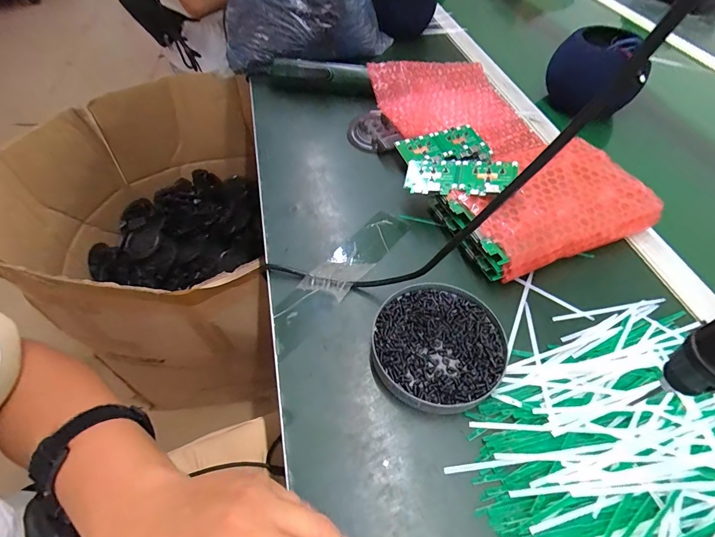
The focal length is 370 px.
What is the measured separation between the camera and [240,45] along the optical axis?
0.652 metres

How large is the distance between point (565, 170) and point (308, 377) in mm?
355

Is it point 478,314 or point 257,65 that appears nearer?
point 478,314

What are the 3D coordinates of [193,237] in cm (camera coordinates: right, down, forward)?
(-44.5, -8.5, 101.5)

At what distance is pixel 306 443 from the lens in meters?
0.293

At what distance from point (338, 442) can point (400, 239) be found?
0.705ft

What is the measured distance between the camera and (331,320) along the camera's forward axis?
353 mm

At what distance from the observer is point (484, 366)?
12.08 inches

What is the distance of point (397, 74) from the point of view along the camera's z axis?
1.737 feet

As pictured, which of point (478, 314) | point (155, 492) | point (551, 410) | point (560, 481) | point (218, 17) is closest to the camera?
point (155, 492)

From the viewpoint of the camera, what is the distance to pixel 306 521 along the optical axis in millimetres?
220

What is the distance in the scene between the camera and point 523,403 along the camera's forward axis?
0.300 metres

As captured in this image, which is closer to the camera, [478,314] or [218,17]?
[478,314]

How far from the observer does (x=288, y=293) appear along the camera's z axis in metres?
0.372

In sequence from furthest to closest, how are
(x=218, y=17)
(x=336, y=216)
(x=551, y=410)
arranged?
(x=218, y=17)
(x=336, y=216)
(x=551, y=410)

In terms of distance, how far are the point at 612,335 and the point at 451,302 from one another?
0.500 feet

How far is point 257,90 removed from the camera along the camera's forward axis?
641 mm

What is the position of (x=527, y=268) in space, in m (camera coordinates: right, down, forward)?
(0.165, 0.000, 0.364)

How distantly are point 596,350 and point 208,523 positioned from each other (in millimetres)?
329

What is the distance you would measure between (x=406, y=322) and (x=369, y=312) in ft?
0.136

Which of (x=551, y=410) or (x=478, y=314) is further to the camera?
(x=478, y=314)

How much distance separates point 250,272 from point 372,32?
1.598ft

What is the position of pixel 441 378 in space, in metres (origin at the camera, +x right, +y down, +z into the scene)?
(0.068, 0.090, 0.305)
